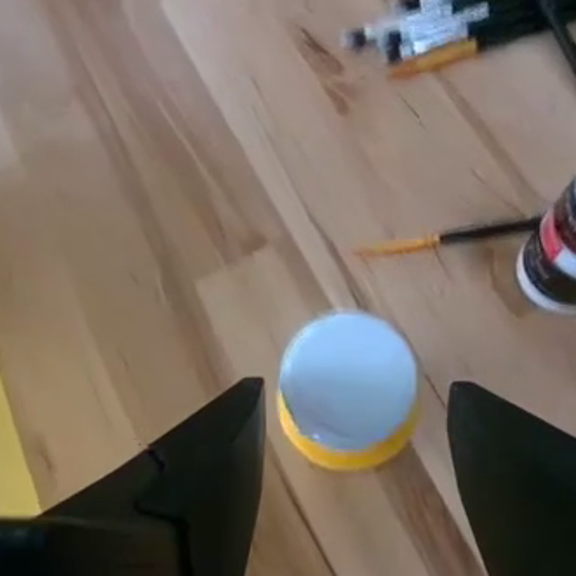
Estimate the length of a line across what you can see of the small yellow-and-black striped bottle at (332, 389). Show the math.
Real size ≈ 2.7 cm
Opposite edges: (279, 386), (418, 395)
Size in pixels = √((418 - 279)² + (395 - 386)²) = 139 px
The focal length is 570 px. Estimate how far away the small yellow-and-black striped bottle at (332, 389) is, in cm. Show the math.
Distance from the camera = focal length · real size / size in pixels = 570 · 2.7 / 139 = 11.1 cm
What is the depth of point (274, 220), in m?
0.230
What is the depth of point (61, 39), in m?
0.265
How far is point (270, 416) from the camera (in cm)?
20.7
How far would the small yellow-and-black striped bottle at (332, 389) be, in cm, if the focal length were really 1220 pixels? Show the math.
Distance from the camera = focal length · real size / size in pixels = 1220 · 2.7 / 139 = 23.7 cm
